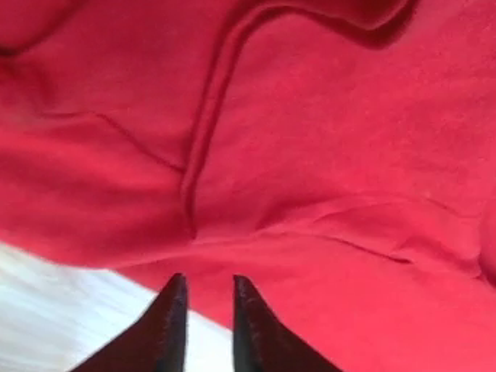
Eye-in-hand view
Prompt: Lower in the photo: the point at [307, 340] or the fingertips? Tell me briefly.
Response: The point at [307, 340] is lower in the photo.

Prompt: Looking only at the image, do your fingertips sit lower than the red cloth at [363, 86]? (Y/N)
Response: Y.

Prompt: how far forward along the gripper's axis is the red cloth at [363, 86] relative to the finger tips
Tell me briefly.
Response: 3.6 cm in the pointing direction.

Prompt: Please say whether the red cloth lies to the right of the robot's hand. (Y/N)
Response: Y

